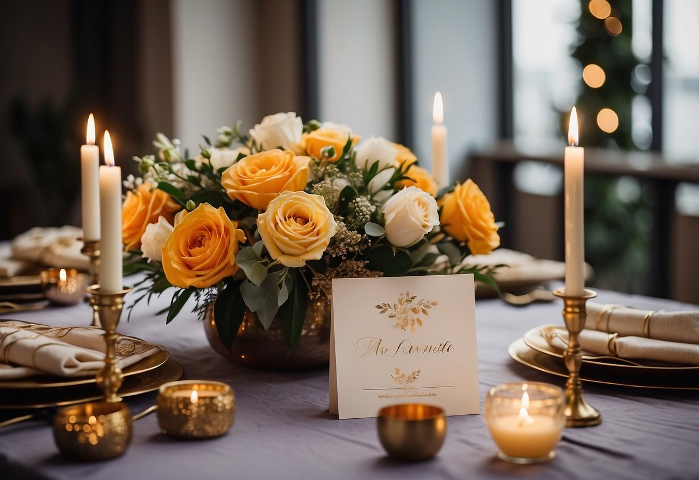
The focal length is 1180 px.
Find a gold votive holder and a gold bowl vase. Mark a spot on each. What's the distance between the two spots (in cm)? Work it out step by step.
Gold votive holder: pixel (525, 420), depth ≈ 98.6 cm
Gold bowl vase: pixel (274, 341), depth ≈ 121.1 cm
Difference across the image ≈ 22.9 cm
Depth difference = 121.1 - 98.6 = 22.5 cm
Distance = √(difference across the image² + depth difference²) = √(22.9² + 22.5²) = 32.1 cm
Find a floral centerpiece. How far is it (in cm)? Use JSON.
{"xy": [293, 219], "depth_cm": 111.2}
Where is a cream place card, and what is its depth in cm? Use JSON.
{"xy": [403, 344], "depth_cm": 111.9}
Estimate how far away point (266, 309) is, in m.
1.130
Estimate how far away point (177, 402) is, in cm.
101.8
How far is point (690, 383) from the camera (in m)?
1.157
